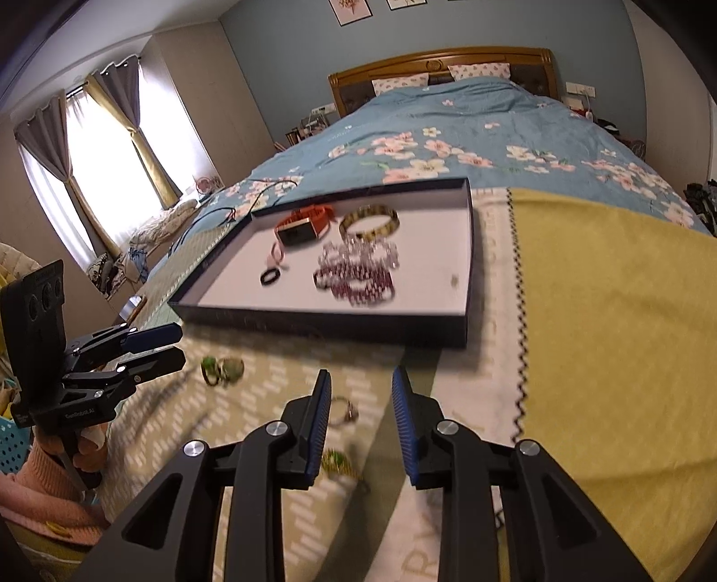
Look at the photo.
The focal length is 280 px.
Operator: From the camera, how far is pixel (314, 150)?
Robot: around 1.054 meters
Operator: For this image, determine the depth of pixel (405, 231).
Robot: around 0.256 meters
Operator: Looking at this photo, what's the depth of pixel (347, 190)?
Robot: around 0.300 meters
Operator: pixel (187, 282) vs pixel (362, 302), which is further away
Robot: pixel (187, 282)
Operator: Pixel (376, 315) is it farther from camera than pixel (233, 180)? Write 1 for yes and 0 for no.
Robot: 0
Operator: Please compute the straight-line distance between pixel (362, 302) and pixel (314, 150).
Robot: around 1.117 meters
